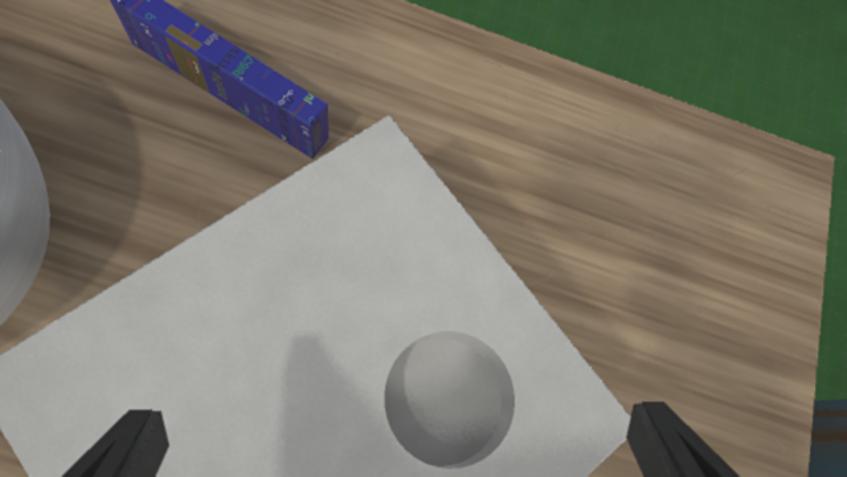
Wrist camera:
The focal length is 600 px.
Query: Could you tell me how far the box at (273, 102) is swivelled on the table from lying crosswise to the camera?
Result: about 32°
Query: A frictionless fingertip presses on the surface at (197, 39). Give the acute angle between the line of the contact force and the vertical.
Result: about 0°
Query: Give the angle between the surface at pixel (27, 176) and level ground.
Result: about 85°
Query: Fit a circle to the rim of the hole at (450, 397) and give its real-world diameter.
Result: about 33 mm
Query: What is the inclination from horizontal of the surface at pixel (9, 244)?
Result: about 86°
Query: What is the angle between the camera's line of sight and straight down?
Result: about 19°
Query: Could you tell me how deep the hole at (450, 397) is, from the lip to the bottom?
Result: about 13 mm
